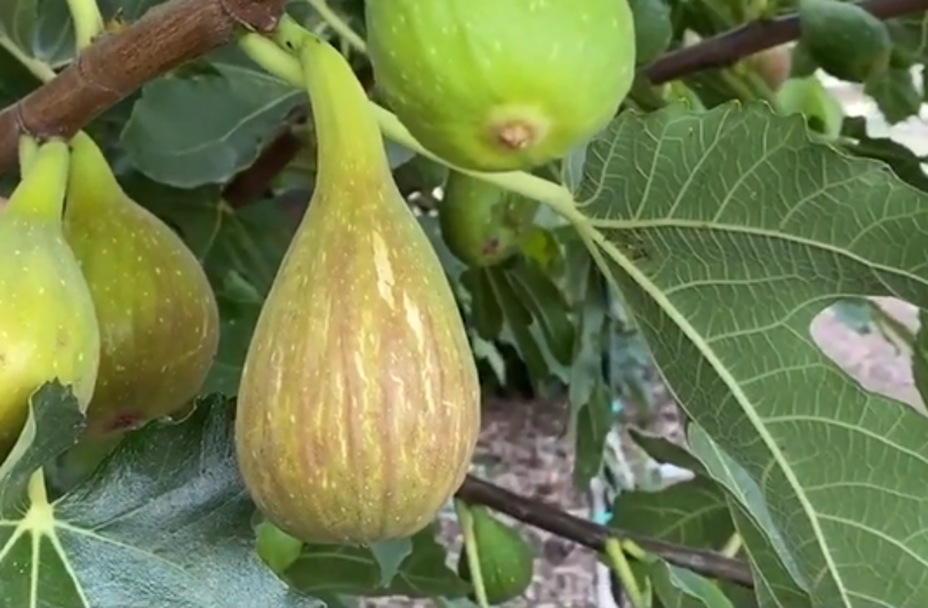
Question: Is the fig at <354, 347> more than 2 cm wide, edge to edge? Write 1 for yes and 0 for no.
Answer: 1

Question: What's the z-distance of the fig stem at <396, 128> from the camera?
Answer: About 39 cm from the camera.

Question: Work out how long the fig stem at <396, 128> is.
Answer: Estimated 7 cm.

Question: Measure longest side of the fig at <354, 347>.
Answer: Around 8 cm, longest side.

